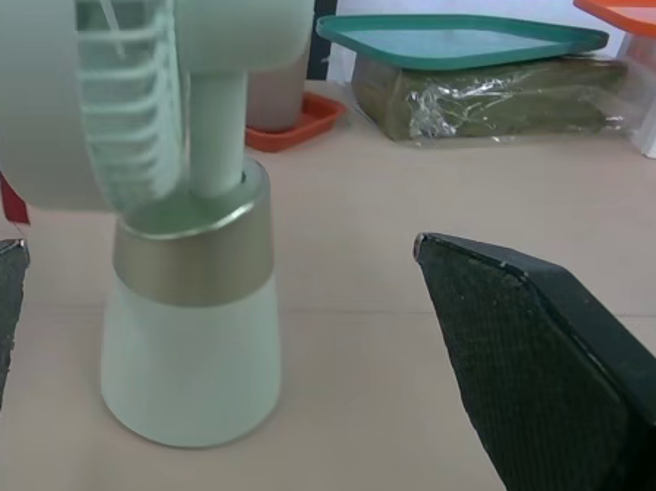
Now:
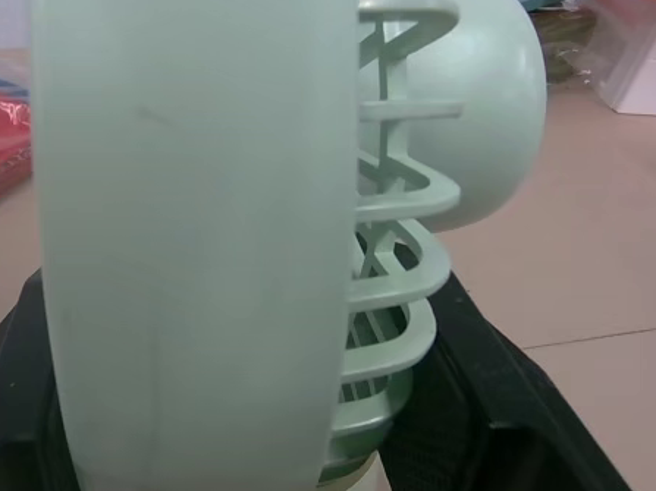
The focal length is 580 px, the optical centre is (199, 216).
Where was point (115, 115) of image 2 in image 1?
out of view
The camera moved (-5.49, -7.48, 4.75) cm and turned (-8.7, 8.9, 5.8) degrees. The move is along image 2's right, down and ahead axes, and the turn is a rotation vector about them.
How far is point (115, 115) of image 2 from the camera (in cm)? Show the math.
Match in image 1: out of view, so can't triangulate
Estimated depth ≈ 5.9 cm
